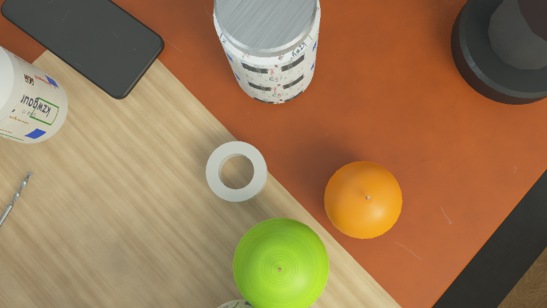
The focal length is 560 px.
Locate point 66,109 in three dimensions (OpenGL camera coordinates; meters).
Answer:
(-0.193, 0.042, -0.522)

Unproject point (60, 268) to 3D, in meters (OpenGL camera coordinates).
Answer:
(-0.193, -0.103, -0.507)

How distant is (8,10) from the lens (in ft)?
1.741

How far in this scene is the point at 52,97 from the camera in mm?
492

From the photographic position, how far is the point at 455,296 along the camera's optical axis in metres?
1.201

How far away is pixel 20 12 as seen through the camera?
53.0 cm

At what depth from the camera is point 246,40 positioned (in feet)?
1.205

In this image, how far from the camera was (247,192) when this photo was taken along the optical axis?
0.489 meters

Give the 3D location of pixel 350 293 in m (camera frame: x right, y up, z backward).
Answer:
(0.068, -0.124, -0.493)

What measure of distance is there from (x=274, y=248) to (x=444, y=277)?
16.7 centimetres

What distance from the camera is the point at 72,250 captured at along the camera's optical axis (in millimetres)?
508

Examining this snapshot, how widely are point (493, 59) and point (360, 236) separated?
19.3cm

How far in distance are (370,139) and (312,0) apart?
179 mm

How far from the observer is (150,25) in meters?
0.532

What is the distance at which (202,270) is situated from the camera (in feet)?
1.643
